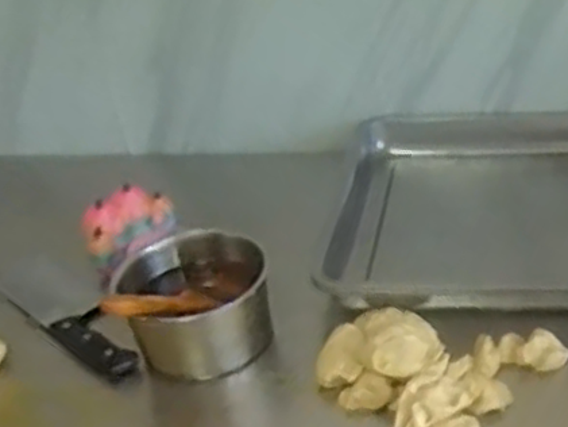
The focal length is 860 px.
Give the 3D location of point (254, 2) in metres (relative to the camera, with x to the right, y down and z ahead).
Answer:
(-0.035, -0.305, 1.300)

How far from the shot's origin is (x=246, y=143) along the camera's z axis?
57.82 inches

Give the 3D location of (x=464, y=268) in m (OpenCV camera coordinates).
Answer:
(0.268, 0.081, 1.250)

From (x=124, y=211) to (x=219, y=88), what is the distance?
0.949ft

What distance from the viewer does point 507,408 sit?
2.756 feet

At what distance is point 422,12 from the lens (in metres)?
1.22

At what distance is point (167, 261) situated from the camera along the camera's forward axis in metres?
1.05

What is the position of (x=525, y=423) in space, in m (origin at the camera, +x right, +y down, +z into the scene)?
(0.243, 0.211, 0.834)

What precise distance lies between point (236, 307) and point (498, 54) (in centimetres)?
56.4

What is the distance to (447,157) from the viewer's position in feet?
4.24

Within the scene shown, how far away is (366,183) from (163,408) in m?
0.43

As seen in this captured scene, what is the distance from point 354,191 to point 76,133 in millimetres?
631

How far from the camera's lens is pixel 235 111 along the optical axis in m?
1.42

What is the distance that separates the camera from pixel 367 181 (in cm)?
123.4

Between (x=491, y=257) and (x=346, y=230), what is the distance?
0.29 meters

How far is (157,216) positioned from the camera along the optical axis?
4.053 ft

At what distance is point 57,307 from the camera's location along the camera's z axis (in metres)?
1.14

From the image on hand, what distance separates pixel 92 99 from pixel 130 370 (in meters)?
0.69
